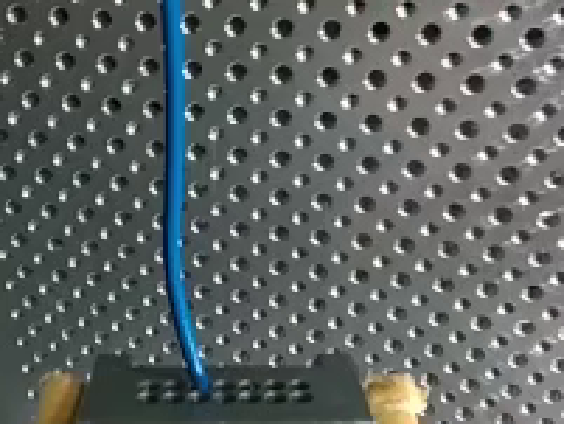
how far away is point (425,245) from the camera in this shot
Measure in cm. Relative to the camera, point (425,245) sits at a depth of 40.2 centimeters.
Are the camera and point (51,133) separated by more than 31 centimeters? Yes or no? yes
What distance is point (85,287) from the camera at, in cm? The depth of point (85,287) is 44.5 centimeters.
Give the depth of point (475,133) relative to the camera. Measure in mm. The depth of point (475,133) is 370 millimeters.
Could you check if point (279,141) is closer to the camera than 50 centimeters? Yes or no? yes
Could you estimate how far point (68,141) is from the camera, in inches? The distance between the lens and point (68,141) is 15.8 inches.
